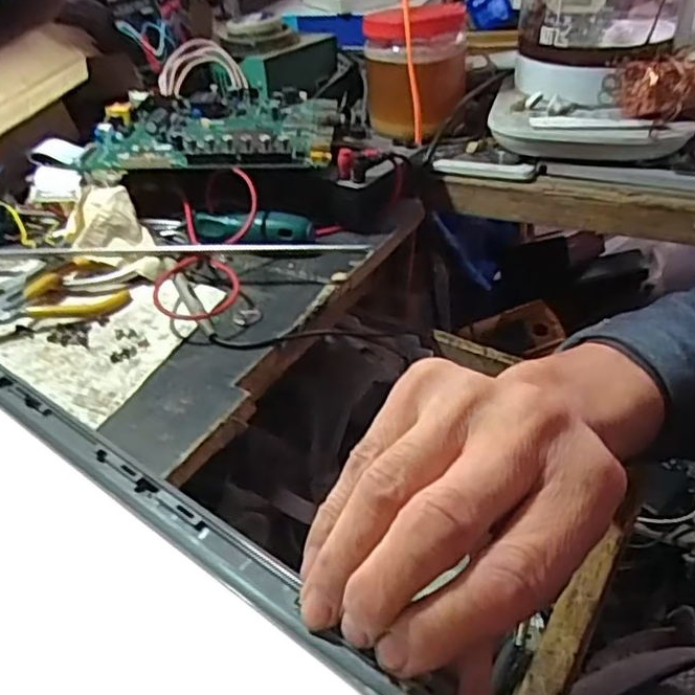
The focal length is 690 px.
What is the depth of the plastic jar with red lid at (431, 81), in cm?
64.2
